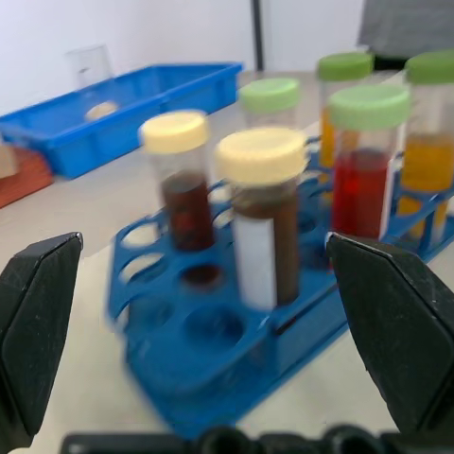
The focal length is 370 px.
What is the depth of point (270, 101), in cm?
20.3
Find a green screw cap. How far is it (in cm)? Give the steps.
Location: (268, 95)
Edges: (241, 99), (300, 92)
Apparent size = sqrt((300 - 241)^2 + (99 - 92)^2) = 59 px
Physical size: about 3.3 cm
Distance = focal length * physical size / apparent size = 370 * 3.3 / 59 = 20.7 cm
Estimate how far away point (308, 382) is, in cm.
17.5
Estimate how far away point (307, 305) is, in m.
0.173
